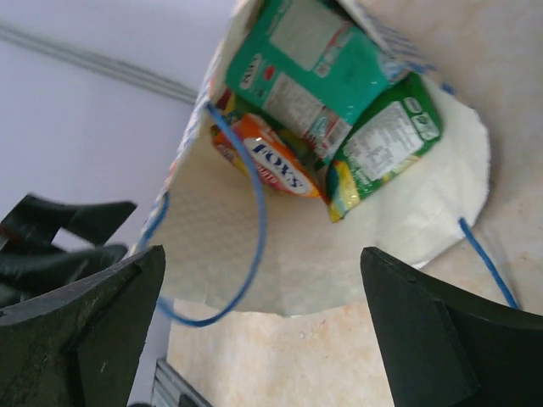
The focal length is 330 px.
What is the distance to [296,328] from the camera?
1.388 feet

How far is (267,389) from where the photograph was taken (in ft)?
1.475

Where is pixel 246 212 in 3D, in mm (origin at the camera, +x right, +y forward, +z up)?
(-33, 439, -8)

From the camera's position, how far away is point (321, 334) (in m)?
0.384

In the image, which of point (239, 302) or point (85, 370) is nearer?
point (85, 370)

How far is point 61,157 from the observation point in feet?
2.589

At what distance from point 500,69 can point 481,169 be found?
0.330 ft

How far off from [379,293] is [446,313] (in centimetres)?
4.7

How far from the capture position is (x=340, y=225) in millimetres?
380

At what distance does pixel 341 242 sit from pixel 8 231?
0.345m

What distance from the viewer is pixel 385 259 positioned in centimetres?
12.5

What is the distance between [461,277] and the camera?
0.870 feet

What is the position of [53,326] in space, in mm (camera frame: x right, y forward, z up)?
(-48, 72, -26)

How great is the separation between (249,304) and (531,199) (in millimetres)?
237

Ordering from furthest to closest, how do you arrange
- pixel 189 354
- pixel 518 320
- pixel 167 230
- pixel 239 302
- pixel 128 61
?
pixel 128 61, pixel 189 354, pixel 167 230, pixel 239 302, pixel 518 320

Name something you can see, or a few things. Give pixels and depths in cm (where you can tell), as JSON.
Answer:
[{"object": "teal packet", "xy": [314, 59], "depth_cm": 34.3}, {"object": "blue cord handle", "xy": [261, 220]}]

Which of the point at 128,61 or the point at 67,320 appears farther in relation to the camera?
the point at 128,61

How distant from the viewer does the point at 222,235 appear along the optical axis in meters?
0.374
